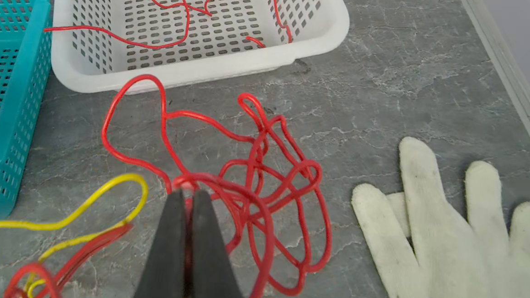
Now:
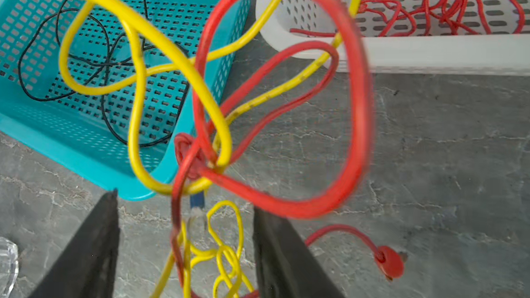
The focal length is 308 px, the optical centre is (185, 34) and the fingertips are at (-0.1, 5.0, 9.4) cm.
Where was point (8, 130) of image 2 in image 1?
out of view
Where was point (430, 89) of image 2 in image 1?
[189, 95]
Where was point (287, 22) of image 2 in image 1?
[82, 64]
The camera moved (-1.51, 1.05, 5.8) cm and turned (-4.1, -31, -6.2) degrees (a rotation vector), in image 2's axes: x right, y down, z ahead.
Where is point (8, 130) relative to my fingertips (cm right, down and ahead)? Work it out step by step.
Same point in image 1: out of view, so can't triangulate
Depth ≈ 28.0 cm
Right of the camera ≈ -16.2 cm
Down from the camera ≈ 8.2 cm
Offset = (right, down, depth) - fingertips = (-16.2, 8.2, 28.0) - (-0.1, 5.0, 9.4) = (-16.1, 3.2, 18.6) cm
Between the fingers? no
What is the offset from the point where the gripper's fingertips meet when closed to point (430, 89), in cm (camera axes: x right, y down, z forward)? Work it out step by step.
Same point in image 1: (189, 95)
Lens distortion: small
With the camera's turn undone = (189, 95) rotated by (4.1, 31, 6.2) degrees = (367, 90)
Disparity in x = 367 - 430 = -63 px
Pixels from centre = 367 - 185 = 182 px
Depth = (focal length × move right - pixels from centre × move ahead) / disparity = (308 × (-1.51) - 182 × 5.8) / (-63) = (-465.08 - 1055.6) / (-63) = -1520.68 / (-63) = 24.1 cm
Right of the camera ≈ 19.2 cm
Down from the camera ≈ 4.1 cm
Offset = (right, down, depth) - fingertips = (19.2, 4.1, 24.1) - (-0.1, 5.0, 9.4) = (19.3, -0.9, 14.7) cm
Between the fingers? no
